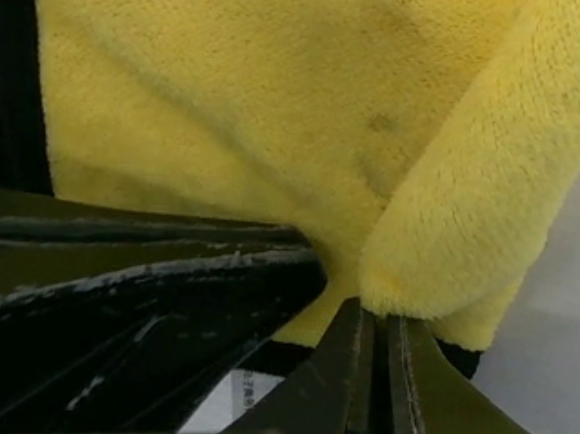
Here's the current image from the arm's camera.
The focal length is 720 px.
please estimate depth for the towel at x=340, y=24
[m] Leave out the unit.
0.13
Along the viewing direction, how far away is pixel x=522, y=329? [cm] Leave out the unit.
15
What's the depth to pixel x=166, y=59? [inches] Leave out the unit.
6
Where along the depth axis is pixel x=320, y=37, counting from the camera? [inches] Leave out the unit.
5
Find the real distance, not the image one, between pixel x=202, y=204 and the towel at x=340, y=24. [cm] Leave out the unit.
5
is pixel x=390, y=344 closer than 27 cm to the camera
yes
